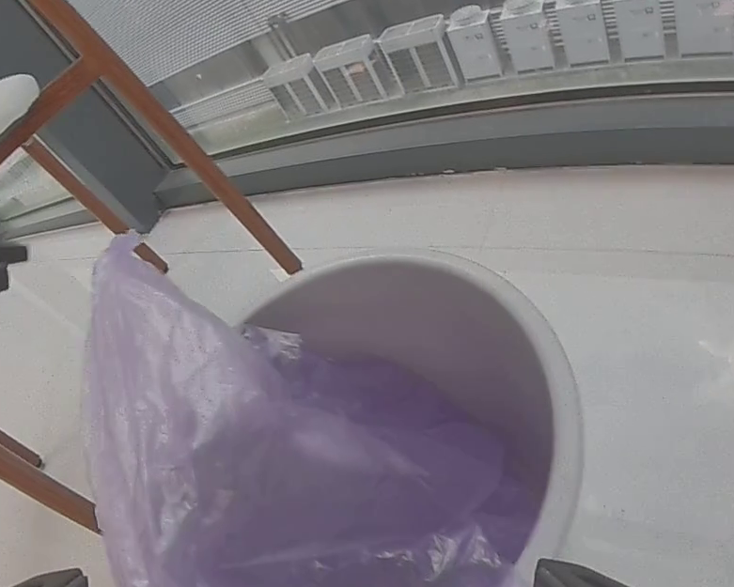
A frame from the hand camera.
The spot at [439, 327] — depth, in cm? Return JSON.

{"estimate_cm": 28.4}

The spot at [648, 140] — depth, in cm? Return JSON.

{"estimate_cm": 51.6}

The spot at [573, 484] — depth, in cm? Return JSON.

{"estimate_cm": 15.6}

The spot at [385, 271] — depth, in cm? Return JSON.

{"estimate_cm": 27.1}

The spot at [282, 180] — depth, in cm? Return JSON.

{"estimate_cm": 83.6}

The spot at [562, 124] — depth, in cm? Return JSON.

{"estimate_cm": 57.0}

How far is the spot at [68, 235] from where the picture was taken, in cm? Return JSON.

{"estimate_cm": 132.7}

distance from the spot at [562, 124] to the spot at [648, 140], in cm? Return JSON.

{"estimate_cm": 10.4}

